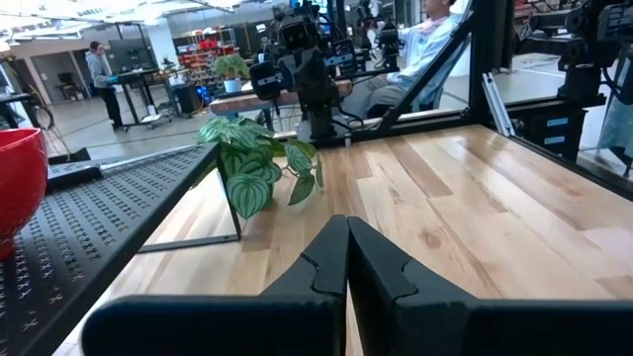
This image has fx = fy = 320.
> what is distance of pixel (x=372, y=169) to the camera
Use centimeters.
59.1 cm
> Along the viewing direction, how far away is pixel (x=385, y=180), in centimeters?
54.4 cm
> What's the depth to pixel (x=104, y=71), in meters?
4.451 m
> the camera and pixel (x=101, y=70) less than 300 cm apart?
No
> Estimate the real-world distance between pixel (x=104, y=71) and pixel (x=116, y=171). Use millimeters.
5177 mm
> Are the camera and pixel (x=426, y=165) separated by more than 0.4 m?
Yes
